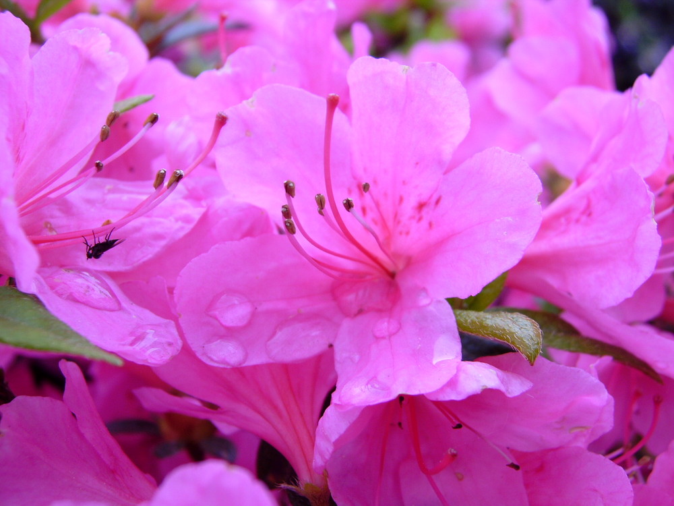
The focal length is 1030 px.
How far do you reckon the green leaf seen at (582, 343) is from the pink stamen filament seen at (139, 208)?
5.9 centimeters
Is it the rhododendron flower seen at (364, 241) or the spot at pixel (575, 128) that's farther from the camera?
the spot at pixel (575, 128)
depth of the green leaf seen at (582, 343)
13.2 centimeters
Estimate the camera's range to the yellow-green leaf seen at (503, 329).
11.7 centimeters
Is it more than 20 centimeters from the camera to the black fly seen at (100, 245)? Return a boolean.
false
